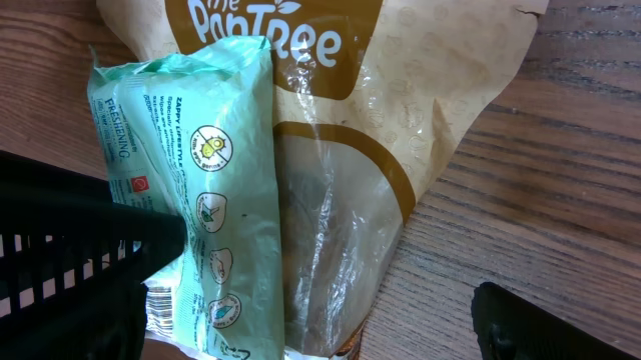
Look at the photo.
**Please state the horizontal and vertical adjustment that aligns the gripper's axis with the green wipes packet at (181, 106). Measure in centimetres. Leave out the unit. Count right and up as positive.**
-4.1, 5.0

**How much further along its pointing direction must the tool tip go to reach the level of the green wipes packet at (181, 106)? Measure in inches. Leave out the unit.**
1.0

